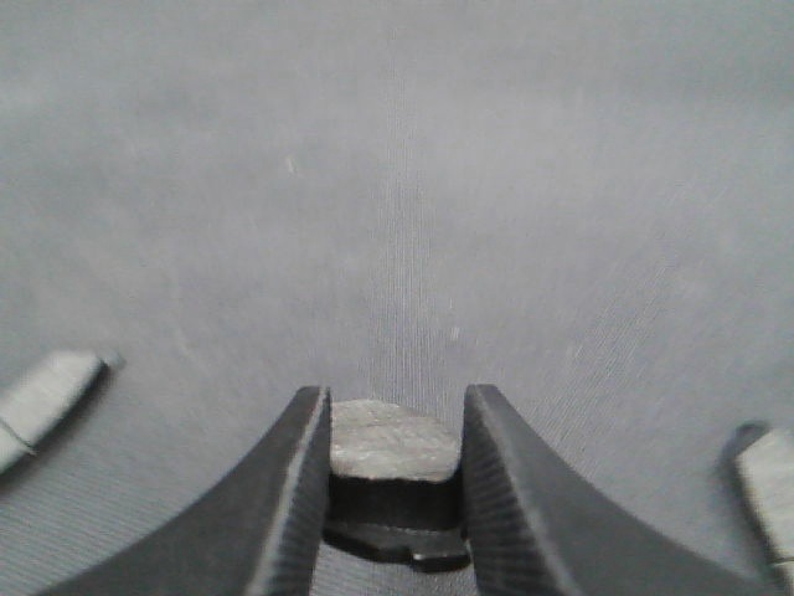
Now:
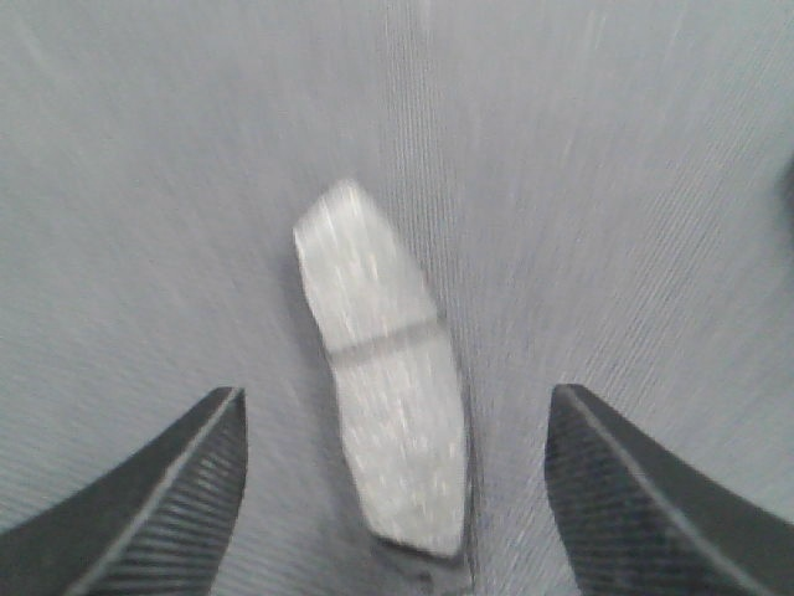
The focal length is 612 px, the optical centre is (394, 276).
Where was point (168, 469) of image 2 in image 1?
on the gripper
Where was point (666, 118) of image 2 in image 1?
[616, 388]
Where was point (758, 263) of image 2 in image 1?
[689, 508]
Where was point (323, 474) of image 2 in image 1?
out of view
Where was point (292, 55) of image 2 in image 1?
[342, 327]
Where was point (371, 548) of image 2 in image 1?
out of view
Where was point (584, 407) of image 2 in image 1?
on the gripper
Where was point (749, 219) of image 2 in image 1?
[681, 471]
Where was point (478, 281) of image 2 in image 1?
hidden
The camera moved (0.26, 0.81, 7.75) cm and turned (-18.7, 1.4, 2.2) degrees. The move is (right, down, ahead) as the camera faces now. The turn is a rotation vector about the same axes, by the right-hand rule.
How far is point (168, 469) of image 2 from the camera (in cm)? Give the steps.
Match in image 1: it moves with the camera, so can't triangulate
Depth ≈ 8.5 cm
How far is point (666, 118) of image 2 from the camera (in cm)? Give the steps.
Match in image 1: (616, 388)
Lens distortion: small
Corrected for the turn = (616, 388) rotated by (18.7, -1.4, -2.2) degrees = (599, 178)
Parallax in x = 599 − 666 = -67 px
Pixels from centre = 599 − 394 = 205 px
Depth = (focal length × move right − pixels from centre × move ahead) / parallax = (612 × 0.26 − 205 × 7.75) / (-67) = (159.12 − 1588.75) / (-67) = -1429.63 / (-67) = 21.3 cm
